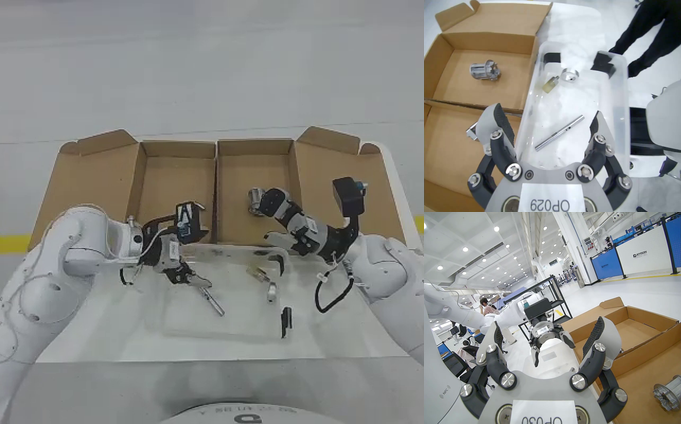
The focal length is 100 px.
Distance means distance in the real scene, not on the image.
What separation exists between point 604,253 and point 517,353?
14.090 ft

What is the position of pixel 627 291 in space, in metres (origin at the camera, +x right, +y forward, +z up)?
(1.945, 2.252, 0.597)

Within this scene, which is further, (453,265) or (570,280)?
(570,280)

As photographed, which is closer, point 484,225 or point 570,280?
point 484,225

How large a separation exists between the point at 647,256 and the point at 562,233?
3.032m

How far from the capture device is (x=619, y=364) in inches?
10.13

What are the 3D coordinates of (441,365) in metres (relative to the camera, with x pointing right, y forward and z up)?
(-0.321, 0.279, -0.150)

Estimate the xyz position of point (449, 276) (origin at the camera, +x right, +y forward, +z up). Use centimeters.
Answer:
(-444.0, 423.5, 179.4)

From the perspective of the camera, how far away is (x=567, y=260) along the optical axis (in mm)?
5480

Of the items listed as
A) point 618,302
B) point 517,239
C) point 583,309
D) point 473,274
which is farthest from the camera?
point 473,274

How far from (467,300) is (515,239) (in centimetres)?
416.0

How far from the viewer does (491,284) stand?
5.923 m

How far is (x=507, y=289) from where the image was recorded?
19.677 ft

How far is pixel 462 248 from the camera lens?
11.070ft

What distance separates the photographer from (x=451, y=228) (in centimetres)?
251.7

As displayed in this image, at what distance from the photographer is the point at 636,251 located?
7.986 feet

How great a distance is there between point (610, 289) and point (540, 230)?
3805mm

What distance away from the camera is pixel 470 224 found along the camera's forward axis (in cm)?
273.4

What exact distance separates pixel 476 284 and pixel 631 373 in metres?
7.271

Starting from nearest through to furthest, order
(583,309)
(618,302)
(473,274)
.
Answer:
(618,302) < (583,309) < (473,274)

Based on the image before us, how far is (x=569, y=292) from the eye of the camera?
4.907 meters

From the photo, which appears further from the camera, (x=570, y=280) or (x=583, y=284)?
(x=570, y=280)

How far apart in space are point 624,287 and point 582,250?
224.2 centimetres
